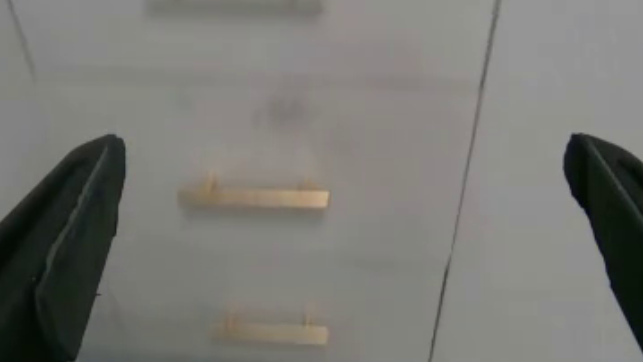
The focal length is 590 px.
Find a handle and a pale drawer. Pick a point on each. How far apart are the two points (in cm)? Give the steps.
Handle: pixel (305, 198), depth ≈ 59.6 cm
Pale drawer: pixel (366, 140), depth ≈ 55.5 cm
Difference across the image ≈ 8.1 cm
Depth difference = 59.6 - 55.5 = 4.1 cm
Total distance = sqrt(difference across the image^2 + depth difference^2) = sqrt(8.1^2 + 4.1^2) = 9.1 cm
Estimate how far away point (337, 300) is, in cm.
71.4
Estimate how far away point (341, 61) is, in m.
0.504
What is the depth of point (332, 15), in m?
0.476
